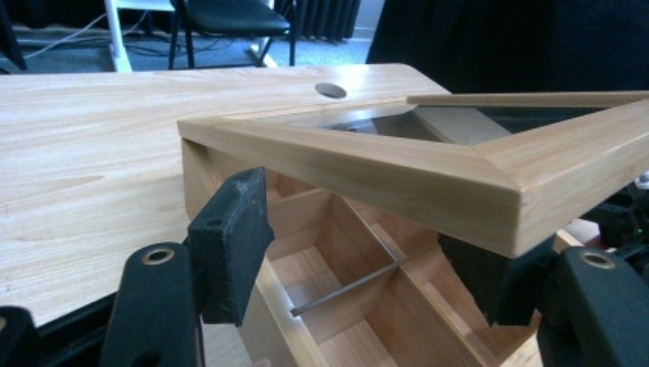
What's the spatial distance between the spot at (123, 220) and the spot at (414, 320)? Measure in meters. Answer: about 0.224 meters
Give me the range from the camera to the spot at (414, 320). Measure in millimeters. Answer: about 190 millimeters
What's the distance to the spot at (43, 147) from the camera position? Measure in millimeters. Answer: about 294 millimeters
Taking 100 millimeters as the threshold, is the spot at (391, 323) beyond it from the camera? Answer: yes
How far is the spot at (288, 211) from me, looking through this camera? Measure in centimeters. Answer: about 21.9 centimeters
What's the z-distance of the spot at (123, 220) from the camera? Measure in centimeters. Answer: about 25.7 centimeters
